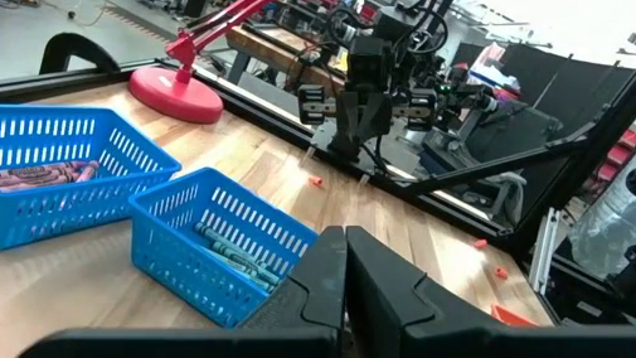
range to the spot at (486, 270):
0.641 m
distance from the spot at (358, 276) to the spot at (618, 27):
5.432 m
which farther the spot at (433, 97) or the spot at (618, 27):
the spot at (618, 27)
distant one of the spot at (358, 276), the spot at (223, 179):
the spot at (223, 179)
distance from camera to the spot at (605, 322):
0.755 m
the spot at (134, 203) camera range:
0.288 m
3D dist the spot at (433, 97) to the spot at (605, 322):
0.569 m
